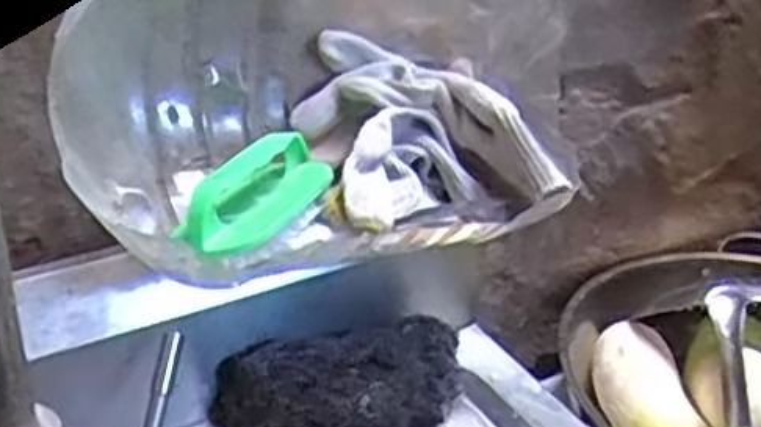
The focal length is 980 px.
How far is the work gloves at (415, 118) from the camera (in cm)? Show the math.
Edges: (289, 119), (576, 187)
Physical size ≈ 17.6 cm
Size in the image = √((576 - 289)² + (187 - 119)²) = 295 px
Distance from the camera = focal length × physical size / size in the image = 980 × 17.6 / 295 = 58.5 cm
